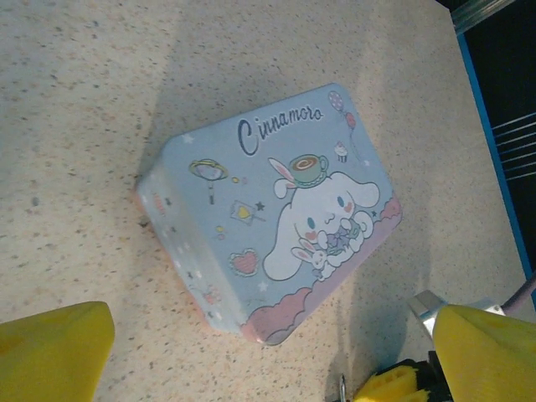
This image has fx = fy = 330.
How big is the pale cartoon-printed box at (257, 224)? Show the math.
Physical size ~ 18.0 cm
Opposite edges: (174, 264), (381, 167)
Size in the image = sqrt((381 - 174)**2 + (264 - 167)**2) = 229 px
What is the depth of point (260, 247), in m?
0.190
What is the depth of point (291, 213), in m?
0.208
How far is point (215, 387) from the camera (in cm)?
22.9
